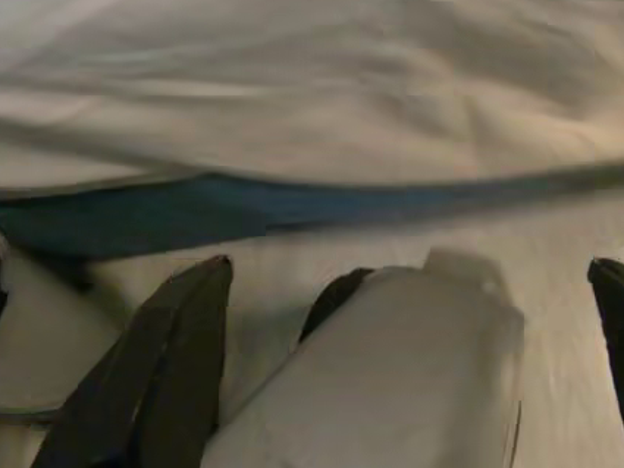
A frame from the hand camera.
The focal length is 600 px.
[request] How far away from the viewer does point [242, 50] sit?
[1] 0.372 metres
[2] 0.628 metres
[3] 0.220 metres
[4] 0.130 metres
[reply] 3
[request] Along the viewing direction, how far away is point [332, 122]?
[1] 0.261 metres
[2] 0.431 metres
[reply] 1
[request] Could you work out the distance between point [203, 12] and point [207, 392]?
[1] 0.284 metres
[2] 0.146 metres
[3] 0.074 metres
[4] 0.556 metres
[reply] 2
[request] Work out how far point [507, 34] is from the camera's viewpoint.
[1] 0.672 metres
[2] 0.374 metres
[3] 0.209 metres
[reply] 3
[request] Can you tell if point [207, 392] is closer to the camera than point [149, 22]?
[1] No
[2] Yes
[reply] 2
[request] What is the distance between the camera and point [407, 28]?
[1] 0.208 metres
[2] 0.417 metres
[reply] 1
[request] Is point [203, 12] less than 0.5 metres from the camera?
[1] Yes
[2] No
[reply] 1
